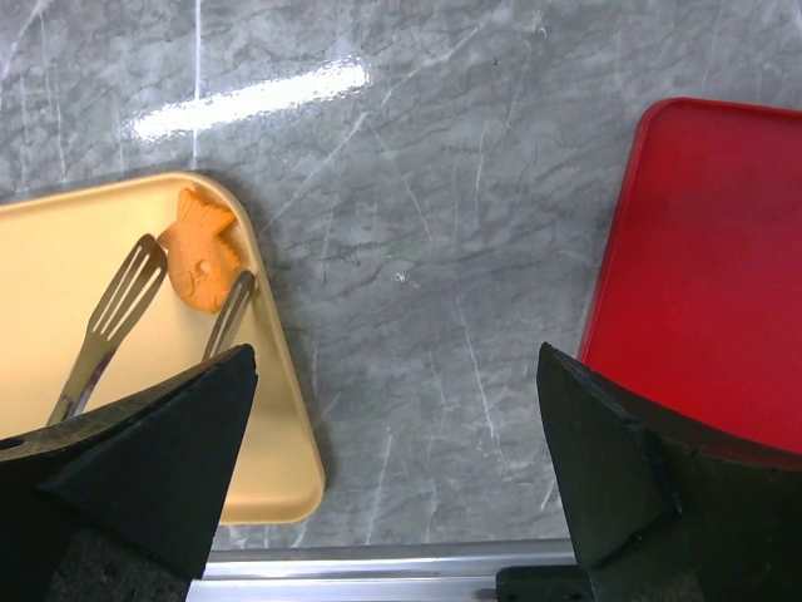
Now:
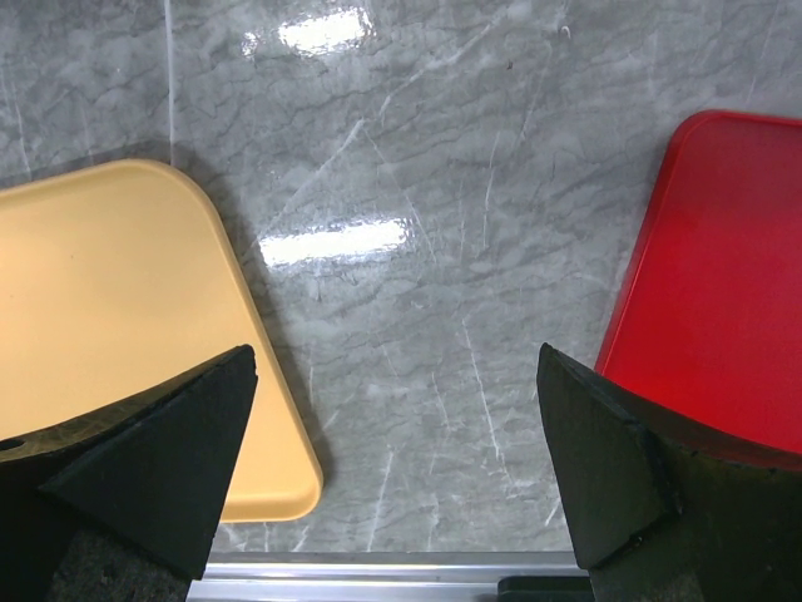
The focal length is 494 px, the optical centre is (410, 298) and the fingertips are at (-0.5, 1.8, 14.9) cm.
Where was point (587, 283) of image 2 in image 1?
[570, 260]
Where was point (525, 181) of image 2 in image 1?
[511, 165]
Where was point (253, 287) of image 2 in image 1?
[264, 271]
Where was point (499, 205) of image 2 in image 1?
[488, 187]
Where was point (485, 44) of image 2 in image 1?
[473, 44]
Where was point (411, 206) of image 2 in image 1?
[409, 190]
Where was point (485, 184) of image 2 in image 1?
[475, 169]
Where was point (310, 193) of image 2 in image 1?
[318, 180]
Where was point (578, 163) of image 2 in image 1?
[557, 148]
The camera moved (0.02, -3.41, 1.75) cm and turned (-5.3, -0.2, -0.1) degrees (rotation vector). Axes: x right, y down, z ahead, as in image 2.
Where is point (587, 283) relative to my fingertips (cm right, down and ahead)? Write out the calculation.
Same point in image 1: (570, 260)
Lens distortion: small
With the camera's turn undone = (570, 260) rotated by (5.3, 0.2, 0.1) degrees = (574, 214)
Disparity in y = 214 − 283 = -69 px
Pixels from centre = 214 − 298 = -84 px
Depth = (focal length × move down − pixels from centre × move ahead) / disparity = (494 × (-3.41) − (-84) × 1.75) / (-69) = (-1684.54 − (-147)) / (-69) = -1537.54 / (-69) = 22.3 cm
Right of the camera = (x − centre x) × depth / focal length = (587 − 410) × 22.3 / 494 = 8.0 cm
Down from the camera = (y − centre y) × depth / focal length = (283 − 298) × 22.3 / 494 = -0.7 cm
From the fingertips = (right, down, depth) − fingertips = (8.0, -0.7, 22.3) − (-0.5, 1.8, 14.9) = (8.5, -2.5, 7.4) cm
Between the fingers? no
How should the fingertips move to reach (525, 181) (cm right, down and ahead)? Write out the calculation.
Same point in image 1: (511, 165)
Lens distortion: small
With the camera's turn undone = (511, 165) rotated by (5.3, 0.2, 0.1) degrees = (516, 115)
Disparity in y = 115 − 181 = -66 px
Pixels from centre = 115 − 298 = -183 px
Depth = (focal length × move down − pixels from centre × move ahead) / disparity = (494 × (-3.41) − (-183) × 1.75) / (-66) = (-1684.54 − (-320.25)) / (-66) = -1364.29 / (-66) = 20.7 cm
Right of the camera = (x − centre x) × depth / focal length = (525 − 410) × 20.7 / 494 = 4.8 cm
Down from the camera = (y − centre y) × depth / focal length = (181 − 298) × 20.7 / 494 = -4.9 cm
From the fingertips = (right, down, depth) − fingertips = (4.8, -4.9, 20.7) − (-0.5, 1.8, 14.9) = (5.3, -6.7, 5.8) cm
Between the fingers? no
